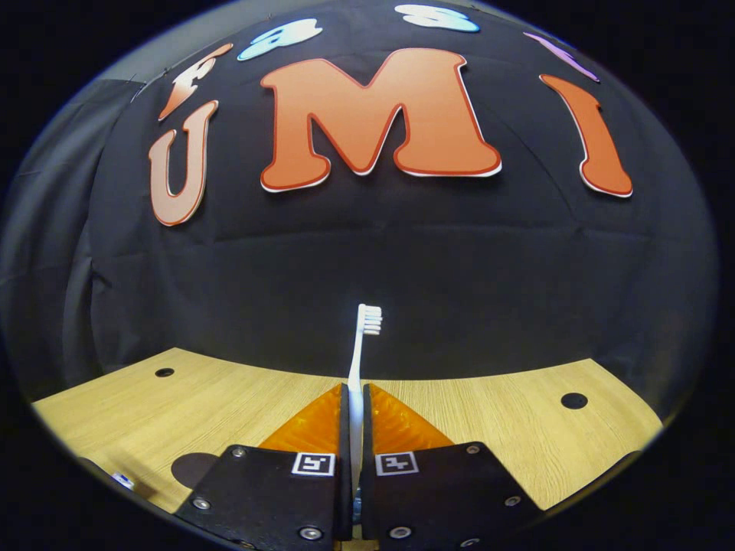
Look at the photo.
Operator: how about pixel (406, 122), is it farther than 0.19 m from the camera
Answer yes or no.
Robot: yes
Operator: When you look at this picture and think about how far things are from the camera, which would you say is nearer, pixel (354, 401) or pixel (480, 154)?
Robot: pixel (354, 401)
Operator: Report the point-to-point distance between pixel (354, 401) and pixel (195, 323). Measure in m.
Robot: about 0.537 m
